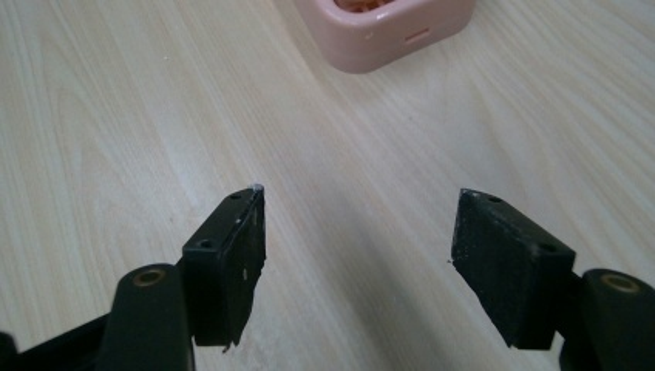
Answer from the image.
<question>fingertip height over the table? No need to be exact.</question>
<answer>roughly 44mm</answer>
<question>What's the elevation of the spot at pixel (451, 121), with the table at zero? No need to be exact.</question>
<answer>roughly 0mm</answer>
